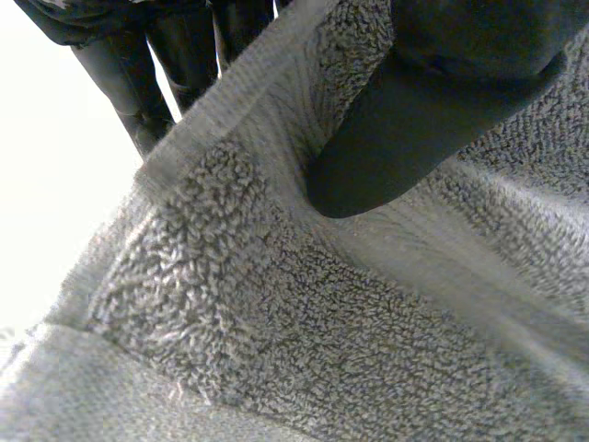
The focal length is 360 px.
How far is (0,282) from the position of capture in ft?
1.90
